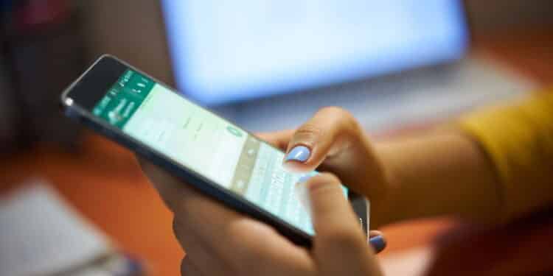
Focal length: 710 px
Which one is less deep in the scene, point 516,121 or point 288,182?
=> Point 288,182.
Guess how far the smartphone located at 194,146 is from the lens. [centimetres]
=> ~29 cm.
Report the depth value at point 228,228. [centimetres]
=> ~27 cm.
